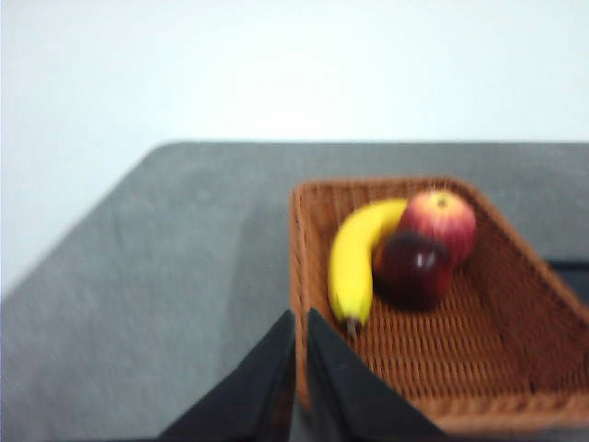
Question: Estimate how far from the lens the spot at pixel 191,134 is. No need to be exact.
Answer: ~76 centimeters

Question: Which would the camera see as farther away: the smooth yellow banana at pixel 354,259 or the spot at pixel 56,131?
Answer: the spot at pixel 56,131

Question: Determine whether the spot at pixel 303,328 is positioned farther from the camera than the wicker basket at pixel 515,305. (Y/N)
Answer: N

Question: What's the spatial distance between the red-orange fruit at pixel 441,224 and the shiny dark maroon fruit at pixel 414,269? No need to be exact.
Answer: ~6 centimeters

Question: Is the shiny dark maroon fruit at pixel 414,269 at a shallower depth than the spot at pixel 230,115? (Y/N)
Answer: Y

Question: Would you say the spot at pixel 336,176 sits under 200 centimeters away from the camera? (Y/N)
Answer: Y

